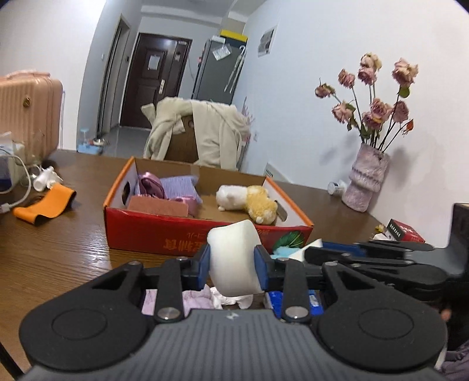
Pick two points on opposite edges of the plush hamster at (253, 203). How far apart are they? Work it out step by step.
Real span ≈ 12.6 cm
Endpoints: (218, 190), (276, 211)
Apparent span = √((276 − 218)² + (211 − 190)²) = 62 px
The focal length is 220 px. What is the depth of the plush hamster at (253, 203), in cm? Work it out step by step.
Distance from the camera = focal length × real span / apparent span = 220 × 12.6 / 62 = 44.7 cm
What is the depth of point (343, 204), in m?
0.729
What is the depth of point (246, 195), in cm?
46.3
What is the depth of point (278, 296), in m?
0.247
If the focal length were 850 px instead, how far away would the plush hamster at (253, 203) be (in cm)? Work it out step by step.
Distance from the camera = focal length × real span / apparent span = 850 × 12.6 / 62 = 172.7 cm
